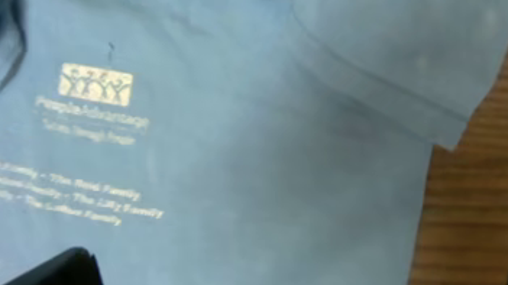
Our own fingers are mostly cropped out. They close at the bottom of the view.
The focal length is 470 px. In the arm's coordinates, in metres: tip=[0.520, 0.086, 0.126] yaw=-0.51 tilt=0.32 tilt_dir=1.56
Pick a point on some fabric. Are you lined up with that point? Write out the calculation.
Fabric: at (183, 48)
Where the gripper would land: (347, 134)
Error right in the image ≈ -0.083 m
Error up in the image ≈ 0.040 m
Image right, in the arm's axes = (cos(yaw), sin(yaw)) = (cos(-0.51), sin(-0.51)) = (0.873, -0.488)
Image up, in the arm's axes = (-sin(yaw), cos(yaw)) = (0.488, 0.873)
Move = error right · image right + error up · image up = -0.083 · (0.873, -0.488) + 0.040 · (0.488, 0.873) = (-0.053, 0.075) m
Target = tip + move = (0.520, 0.086) + (-0.053, 0.075) = (0.467, 0.161) m
Distance to move = √((-0.053)² + 0.075²) = 0.092 m
Lined up (within 0.02 m)? 0.092 ≥ 0.02, so no
